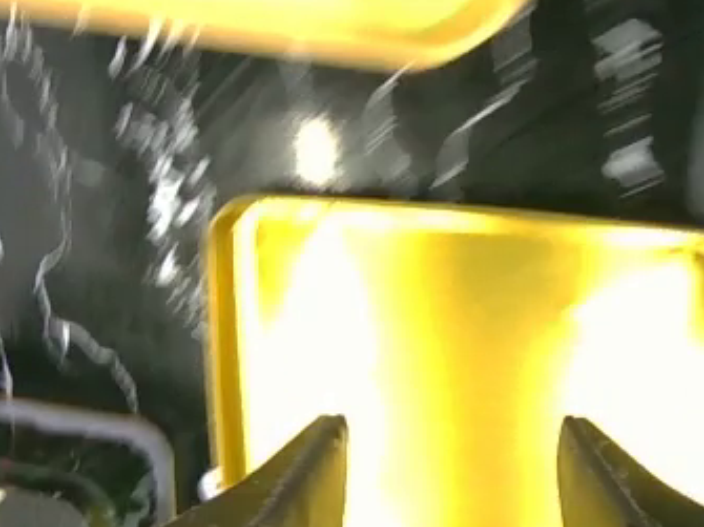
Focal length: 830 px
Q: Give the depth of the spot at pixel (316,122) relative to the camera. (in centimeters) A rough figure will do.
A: 27 cm
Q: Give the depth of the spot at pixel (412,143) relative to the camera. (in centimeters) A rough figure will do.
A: 26 cm
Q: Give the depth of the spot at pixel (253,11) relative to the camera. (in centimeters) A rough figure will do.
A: 26 cm
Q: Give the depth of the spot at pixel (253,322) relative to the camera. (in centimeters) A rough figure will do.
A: 29 cm
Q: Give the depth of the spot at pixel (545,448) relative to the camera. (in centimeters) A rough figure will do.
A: 27 cm
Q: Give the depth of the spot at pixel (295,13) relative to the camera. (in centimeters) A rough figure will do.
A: 25 cm
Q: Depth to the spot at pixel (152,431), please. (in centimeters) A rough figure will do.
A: 31 cm
